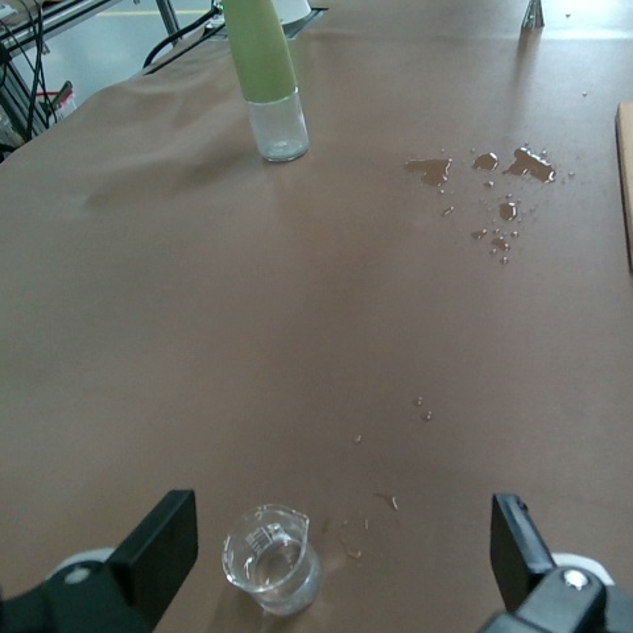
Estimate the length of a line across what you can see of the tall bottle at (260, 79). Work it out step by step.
True size: about 6.7 cm
Edges: (241, 84), (293, 71)
Apparent size = sqrt((293 - 241)^2 + (84 - 71)^2) = 54 px
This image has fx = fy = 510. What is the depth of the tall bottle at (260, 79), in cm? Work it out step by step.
Distance from the camera = focal length * true size / apparent size = 510 * 6.7 / 54 = 63.3 cm
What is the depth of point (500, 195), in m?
0.597
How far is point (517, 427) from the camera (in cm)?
38.8
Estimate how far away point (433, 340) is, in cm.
45.5
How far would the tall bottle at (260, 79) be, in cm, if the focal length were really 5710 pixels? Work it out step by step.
Distance from the camera = focal length * true size / apparent size = 5710 * 6.7 / 54 = 708.5 cm
